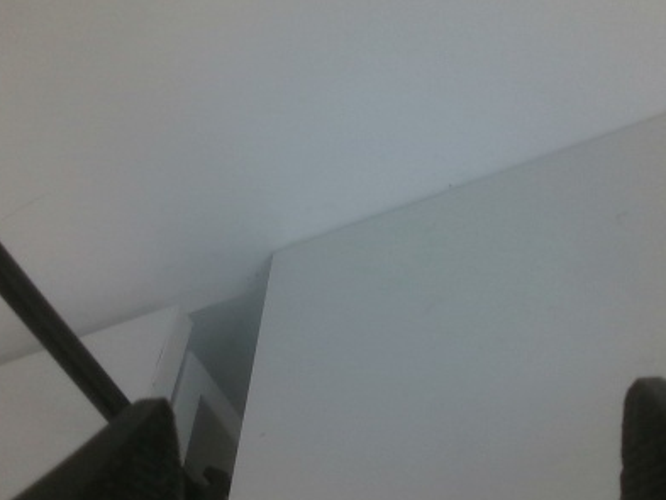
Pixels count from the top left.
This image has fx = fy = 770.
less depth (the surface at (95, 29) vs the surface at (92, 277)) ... The surface at (95, 29).
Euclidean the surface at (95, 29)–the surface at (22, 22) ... 5 cm.
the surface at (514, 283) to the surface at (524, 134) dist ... 16 cm.
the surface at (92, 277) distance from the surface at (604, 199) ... 47 cm.
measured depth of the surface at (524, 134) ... 64 cm.
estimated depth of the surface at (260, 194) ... 69 cm.
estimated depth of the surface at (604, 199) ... 58 cm.
